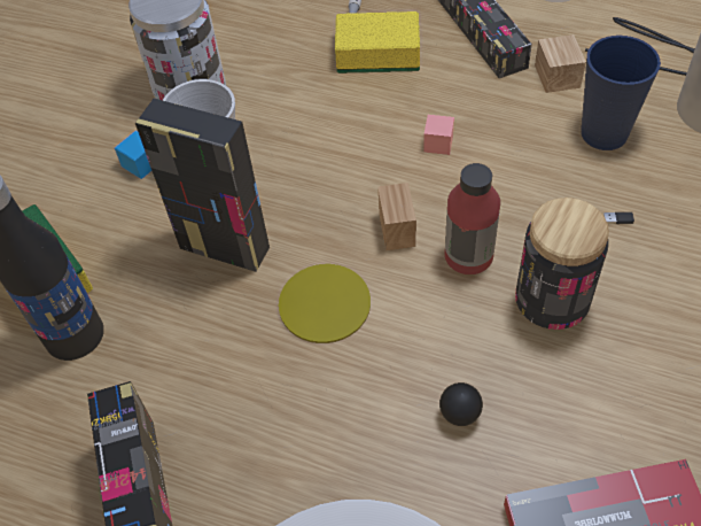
From the viewpoint of this shot, is the box seen at column 205, row 182 under 60 cm away?
no

Is the cube seen at column 133, row 155 more than 65 cm from where the picture was taken?
yes

How far off is point column 585, row 208 from whoever took this picture?
roughly 80 cm

How much farther from the camera is point column 100, row 39 than point column 569, row 281?
roughly 37 cm

If you measured straight from point column 534, row 136 to the box seen at column 205, row 182 with a ruler, what would you get?
roughly 41 cm

What's the range from the camera to point column 483, row 268?
roughly 90 cm

Range to point column 21, row 397?
roughly 85 cm

